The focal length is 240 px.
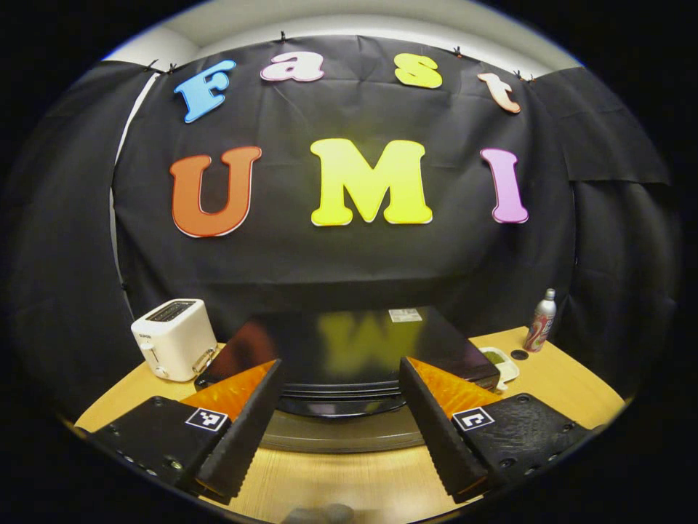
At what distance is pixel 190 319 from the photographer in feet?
1.326

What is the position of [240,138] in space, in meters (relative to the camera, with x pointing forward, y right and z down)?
(0.530, -0.312, -0.408)

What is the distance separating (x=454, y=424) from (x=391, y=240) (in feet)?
1.818

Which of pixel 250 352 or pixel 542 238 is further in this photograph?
pixel 542 238

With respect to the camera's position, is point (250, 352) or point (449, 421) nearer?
point (449, 421)

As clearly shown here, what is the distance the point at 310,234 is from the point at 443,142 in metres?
0.512

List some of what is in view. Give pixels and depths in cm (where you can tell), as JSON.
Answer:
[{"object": "bottle", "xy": [542, 322]}, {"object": "white toaster", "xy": [174, 348], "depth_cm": 32.3}, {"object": "small tray", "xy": [506, 365], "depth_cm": 35.4}, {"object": "wooden table", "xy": [334, 480]}, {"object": "oven", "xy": [334, 349], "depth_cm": 25.2}]

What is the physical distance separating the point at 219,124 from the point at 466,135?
76.8cm

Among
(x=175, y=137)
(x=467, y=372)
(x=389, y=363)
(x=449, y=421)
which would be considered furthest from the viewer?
(x=175, y=137)

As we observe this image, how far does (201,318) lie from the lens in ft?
1.489

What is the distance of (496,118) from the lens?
55.2 centimetres

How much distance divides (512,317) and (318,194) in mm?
788

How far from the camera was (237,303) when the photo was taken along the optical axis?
1.883 feet

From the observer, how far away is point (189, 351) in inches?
14.47

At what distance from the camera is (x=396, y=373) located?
197 mm

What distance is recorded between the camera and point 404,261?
601 millimetres

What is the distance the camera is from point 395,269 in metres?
0.602

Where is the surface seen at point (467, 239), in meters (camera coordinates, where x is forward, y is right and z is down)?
(0.605, 0.343, -0.077)
